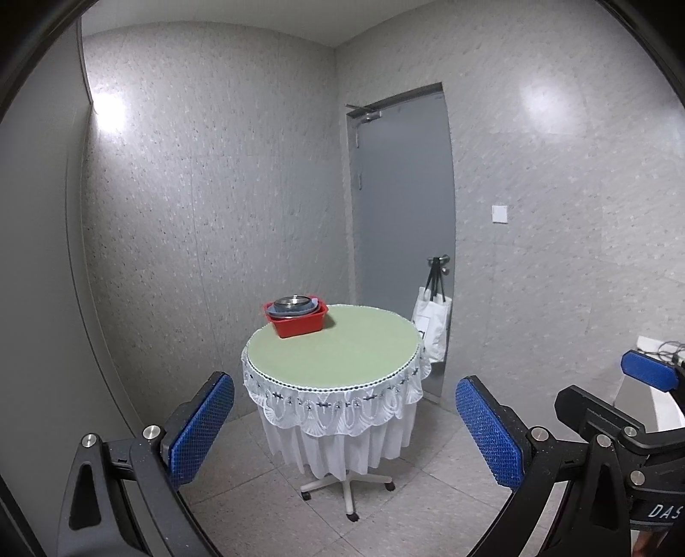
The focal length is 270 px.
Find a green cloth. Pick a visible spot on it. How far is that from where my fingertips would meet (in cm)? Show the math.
Where the fingertips would meet: pixel (344, 367), depth ≈ 13.1 cm
Green cloth: pixel (362, 345), depth ≈ 84.1 cm
Forward = object depth − fingertip depth = 84.1 − 13.1 = 71.0 cm
Right of the fingertips ≈ 5.8 cm
Down from the fingertips ≈ 11.7 cm
Straight-line distance = √(forward² + right² + down²) = √(71.0² + 5.8² + 11.7²) = 72.2 cm
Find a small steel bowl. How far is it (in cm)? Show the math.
Pixel: (291, 302)
Opposite edges: (273, 306), (311, 300)
Size in pixels = √((311 − 273)² + (306 − 300)²) = 38 px
Physical size ≈ 15.2 cm
Distance from the camera = focal length × physical size / size in pixels = 270 × 15.2 / 38 = 108.0 cm
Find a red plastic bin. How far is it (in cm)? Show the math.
Pixel: (312, 321)
Opposite edges: (268, 321), (324, 317)
Size in pixels = √((324 − 268)² + (321 − 317)²) = 56 px
Physical size ≈ 20.4 cm
Distance from the camera = focal length × physical size / size in pixels = 270 × 20.4 / 56 = 98.4 cm
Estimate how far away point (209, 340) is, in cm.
153.8
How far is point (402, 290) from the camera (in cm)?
189.9
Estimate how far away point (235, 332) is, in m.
1.650
